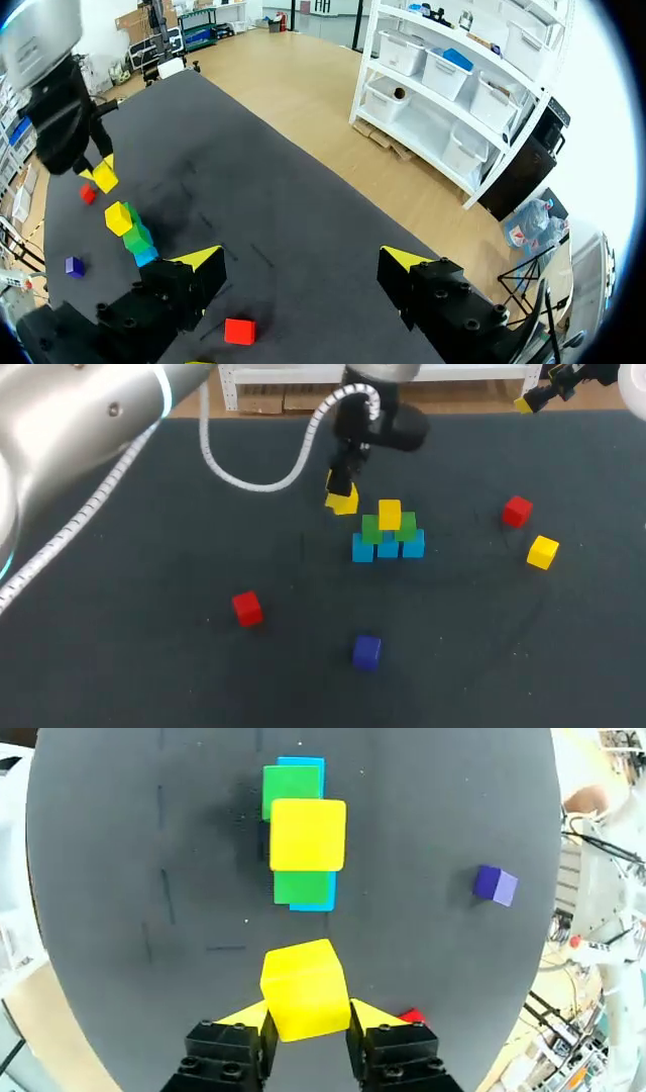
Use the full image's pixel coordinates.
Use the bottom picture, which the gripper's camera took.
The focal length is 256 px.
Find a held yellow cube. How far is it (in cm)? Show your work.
Position in the image: (306, 992)
Opposite edges: (264, 1001), (345, 981)
Size in the image = √((345 − 264)² + (1001 − 981)²) = 83 px
Real size ≈ 3.1 cm
Depth = focal length × real size ÷ size in the image = 256 × 3.1 ÷ 83 = 9.6 cm
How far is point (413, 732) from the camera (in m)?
0.171
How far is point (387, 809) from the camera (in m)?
0.188
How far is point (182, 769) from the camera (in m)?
0.163
